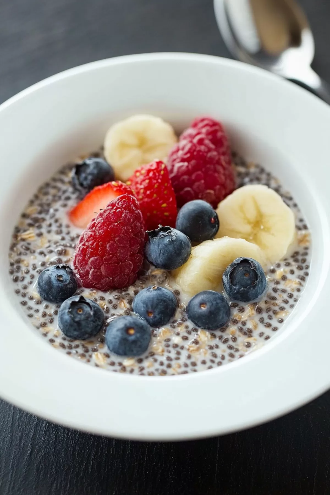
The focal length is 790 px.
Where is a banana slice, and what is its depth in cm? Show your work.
Pixel: (214, 264)
Edges: (177, 282), (254, 244)
Size in the image = sqrt((254 - 177)^2 + (282 - 244)^2) = 86 px
Physical size ≈ 3.0 cm
Distance = focal length * physical size / size in the image = 790 * 3.0 / 86 = 27.6 cm
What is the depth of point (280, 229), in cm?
29.0
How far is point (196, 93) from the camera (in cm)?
32.3
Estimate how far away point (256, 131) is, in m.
0.315
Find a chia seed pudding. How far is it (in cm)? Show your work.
Pixel: (179, 334)
Edges: (9, 267), (291, 311)
Size in the image = sqrt((291 - 9)^2 + (311 - 267)^2) = 285 px
Physical size ≈ 9.9 cm
Distance = focal length * physical size / size in the image = 790 * 9.9 / 285 = 27.4 cm
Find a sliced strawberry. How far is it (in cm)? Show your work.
Pixel: (154, 194)
Edges: (146, 165), (162, 225)
Size in the image = sqrt((162 - 146)^2 + (225 - 165)^2) = 62 px
Physical size ≈ 2.3 cm
Distance = focal length * physical size / size in the image = 790 * 2.3 / 62 = 29.3 cm
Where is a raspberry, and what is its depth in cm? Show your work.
Pixel: (112, 246)
Edges: (95, 288), (131, 196)
Size in the image = sqrt((131 - 95)^2 + (288 - 196)^2) = 99 px
Physical size ≈ 3.4 cm
Distance = focal length * physical size / size in the image = 790 * 3.4 / 99 = 27.1 cm
